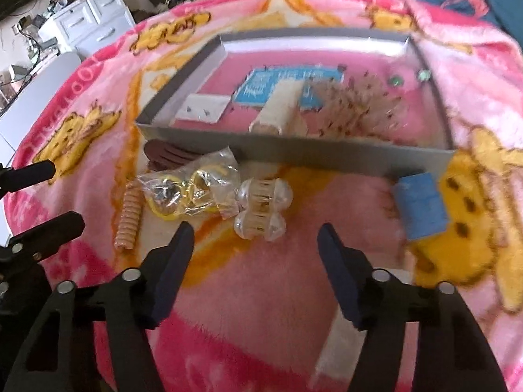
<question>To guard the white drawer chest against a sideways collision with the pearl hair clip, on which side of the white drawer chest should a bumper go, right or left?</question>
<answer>right</answer>
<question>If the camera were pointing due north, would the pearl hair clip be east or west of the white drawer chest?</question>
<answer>east</answer>
